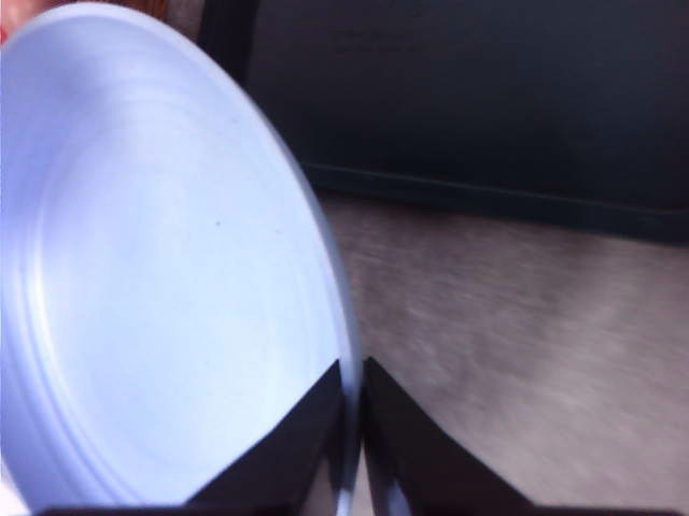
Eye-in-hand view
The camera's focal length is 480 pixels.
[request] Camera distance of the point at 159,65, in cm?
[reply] 14.0 centimetres
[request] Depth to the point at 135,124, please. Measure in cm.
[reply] 16.0 centimetres
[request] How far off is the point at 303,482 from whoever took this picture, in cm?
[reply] 6.9 centimetres
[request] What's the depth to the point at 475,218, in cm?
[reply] 19.8 centimetres
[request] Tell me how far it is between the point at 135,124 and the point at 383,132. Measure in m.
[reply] 0.105 metres
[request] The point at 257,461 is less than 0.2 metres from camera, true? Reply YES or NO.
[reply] YES
